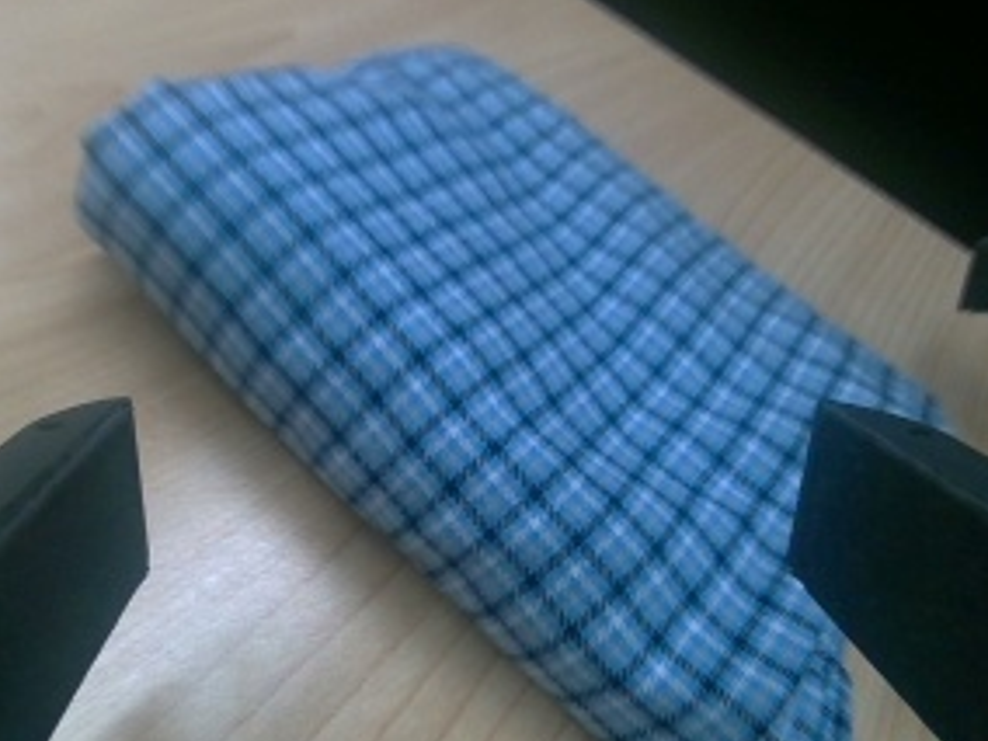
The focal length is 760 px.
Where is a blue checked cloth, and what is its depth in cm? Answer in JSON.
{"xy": [516, 353], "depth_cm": 15.6}
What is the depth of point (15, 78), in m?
0.222
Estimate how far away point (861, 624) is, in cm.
8.4
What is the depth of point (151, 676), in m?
0.138
